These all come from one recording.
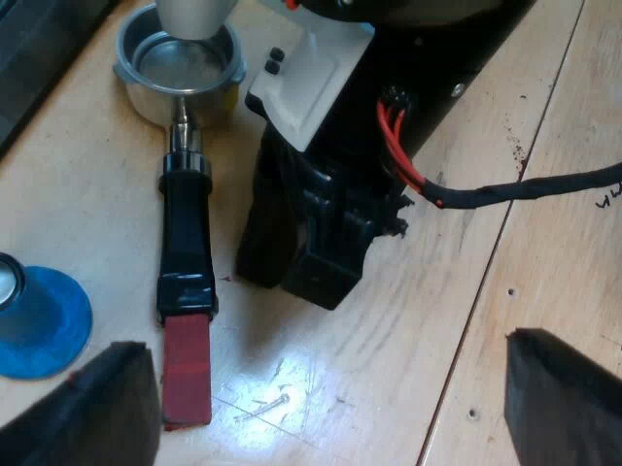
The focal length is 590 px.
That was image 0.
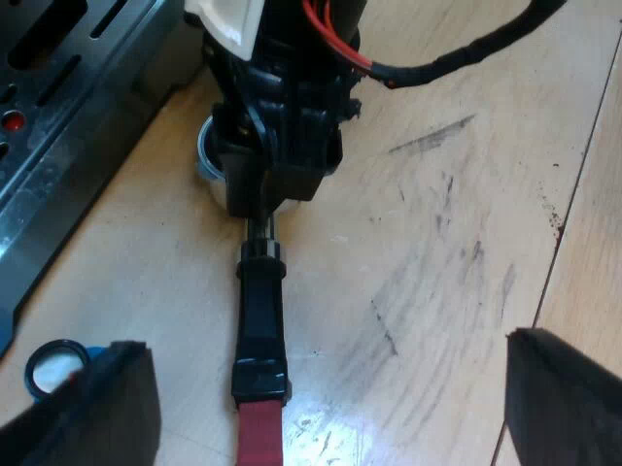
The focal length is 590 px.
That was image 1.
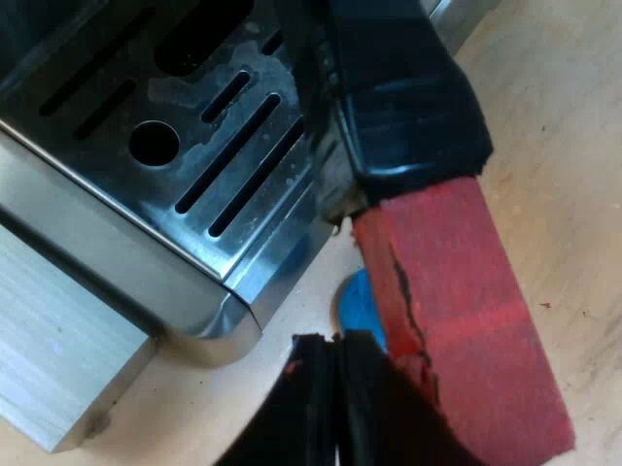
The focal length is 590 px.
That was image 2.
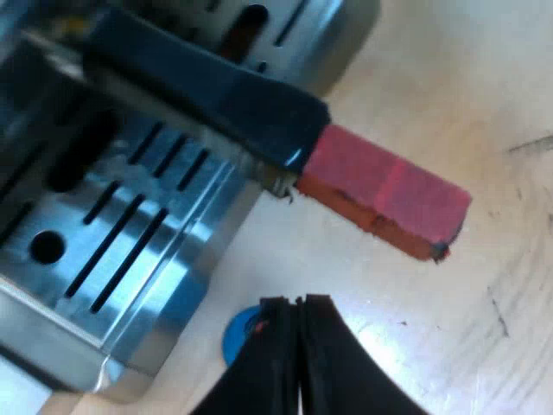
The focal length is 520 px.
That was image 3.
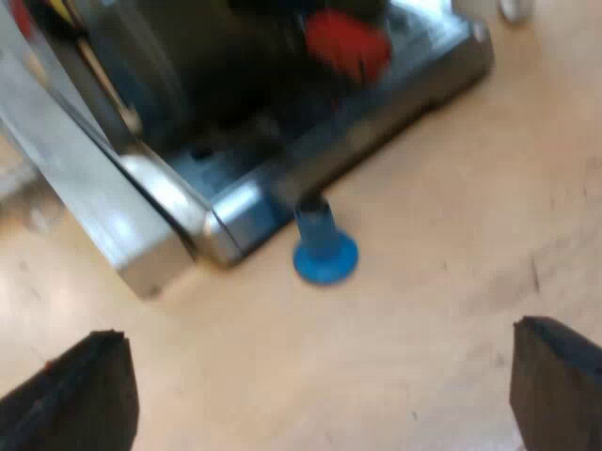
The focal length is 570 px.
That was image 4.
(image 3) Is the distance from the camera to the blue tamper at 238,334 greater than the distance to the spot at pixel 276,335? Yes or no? Yes.
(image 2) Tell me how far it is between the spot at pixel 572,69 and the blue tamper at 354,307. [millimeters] 208 millimeters.
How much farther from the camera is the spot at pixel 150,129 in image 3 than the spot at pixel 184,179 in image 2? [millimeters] 68 millimeters.
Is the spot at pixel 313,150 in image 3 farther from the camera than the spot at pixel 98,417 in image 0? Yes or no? Yes.
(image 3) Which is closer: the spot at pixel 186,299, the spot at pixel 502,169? The spot at pixel 186,299.
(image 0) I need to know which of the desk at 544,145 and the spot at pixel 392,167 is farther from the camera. The desk at 544,145.
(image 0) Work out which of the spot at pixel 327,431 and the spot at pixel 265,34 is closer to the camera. The spot at pixel 327,431.
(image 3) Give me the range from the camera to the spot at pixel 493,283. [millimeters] 341 millimeters.
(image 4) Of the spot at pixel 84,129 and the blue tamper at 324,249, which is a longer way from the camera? The spot at pixel 84,129.
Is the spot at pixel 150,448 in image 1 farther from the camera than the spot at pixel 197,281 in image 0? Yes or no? No.
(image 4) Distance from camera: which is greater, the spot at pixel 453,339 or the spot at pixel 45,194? The spot at pixel 45,194.
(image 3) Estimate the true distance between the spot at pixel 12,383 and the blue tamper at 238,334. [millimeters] 118 millimeters.
